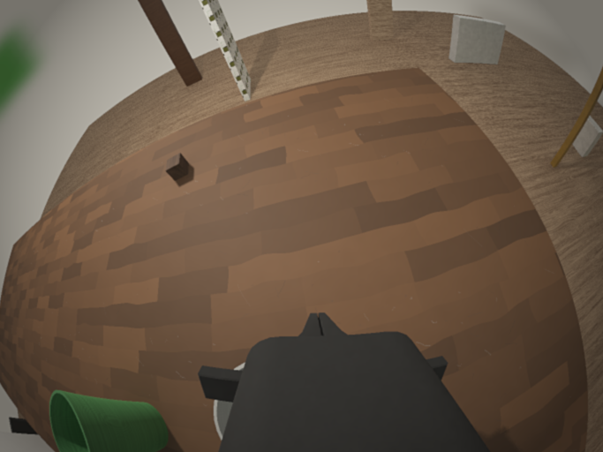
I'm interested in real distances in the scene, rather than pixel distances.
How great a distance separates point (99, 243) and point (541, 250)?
0.658 meters

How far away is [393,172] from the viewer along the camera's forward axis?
0.258 meters

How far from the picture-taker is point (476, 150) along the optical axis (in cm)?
24.8

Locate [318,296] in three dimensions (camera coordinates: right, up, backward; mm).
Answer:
(15, -65, -213)

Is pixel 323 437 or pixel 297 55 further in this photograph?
pixel 297 55

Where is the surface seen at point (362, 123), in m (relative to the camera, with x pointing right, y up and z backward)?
(0.086, 0.145, -0.308)

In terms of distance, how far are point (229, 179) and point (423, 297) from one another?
0.893 ft

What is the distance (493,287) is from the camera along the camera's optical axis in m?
0.174

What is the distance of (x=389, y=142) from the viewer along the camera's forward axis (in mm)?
281

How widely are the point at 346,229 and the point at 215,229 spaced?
0.503 feet

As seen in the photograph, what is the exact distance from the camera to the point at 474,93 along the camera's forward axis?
4.519ft

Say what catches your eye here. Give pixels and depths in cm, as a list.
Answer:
- cup [124,412]: 13.3 cm
- cube [177,167]: 31.9 cm

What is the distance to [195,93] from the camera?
2.263 metres

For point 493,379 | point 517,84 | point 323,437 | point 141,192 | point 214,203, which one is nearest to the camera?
point 323,437

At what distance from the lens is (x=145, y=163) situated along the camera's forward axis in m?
0.394

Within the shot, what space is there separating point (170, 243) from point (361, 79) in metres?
0.411

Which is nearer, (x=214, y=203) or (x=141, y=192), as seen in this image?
(x=214, y=203)

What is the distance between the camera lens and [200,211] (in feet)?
0.964
